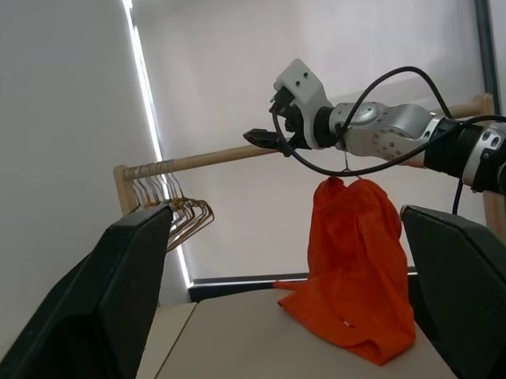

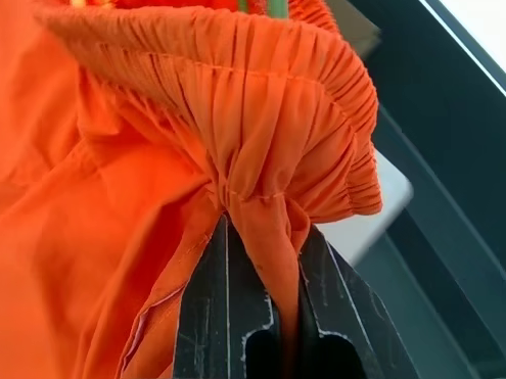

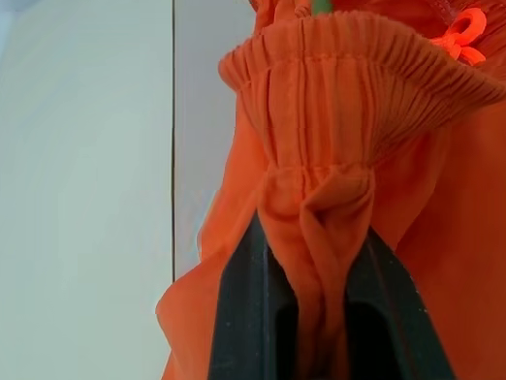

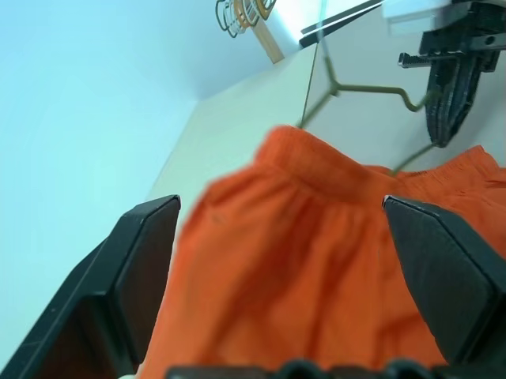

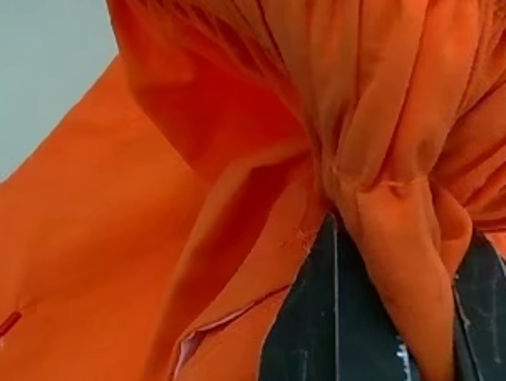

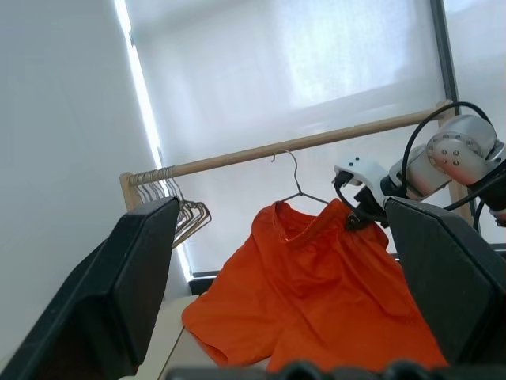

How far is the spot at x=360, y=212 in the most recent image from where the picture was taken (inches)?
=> 17.2 inches
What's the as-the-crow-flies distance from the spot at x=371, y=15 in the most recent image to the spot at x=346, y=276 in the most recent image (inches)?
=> 38.9 inches
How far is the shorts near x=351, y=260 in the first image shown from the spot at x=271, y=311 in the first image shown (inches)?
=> 7.1 inches
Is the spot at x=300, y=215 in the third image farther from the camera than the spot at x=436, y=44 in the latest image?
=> no
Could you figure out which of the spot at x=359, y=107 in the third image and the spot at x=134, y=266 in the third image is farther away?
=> the spot at x=134, y=266 in the third image
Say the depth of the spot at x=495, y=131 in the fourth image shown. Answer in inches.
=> 11.7 inches
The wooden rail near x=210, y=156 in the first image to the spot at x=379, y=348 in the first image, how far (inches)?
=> 20.8 inches
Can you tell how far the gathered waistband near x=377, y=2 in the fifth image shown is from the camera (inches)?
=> 2.4 inches
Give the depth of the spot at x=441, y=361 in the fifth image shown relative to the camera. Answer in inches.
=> 2.5 inches
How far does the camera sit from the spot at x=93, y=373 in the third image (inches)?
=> 12.1 inches
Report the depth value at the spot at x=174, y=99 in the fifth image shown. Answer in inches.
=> 5.4 inches
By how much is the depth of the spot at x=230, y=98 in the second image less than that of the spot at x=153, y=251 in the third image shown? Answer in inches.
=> 10.4 inches
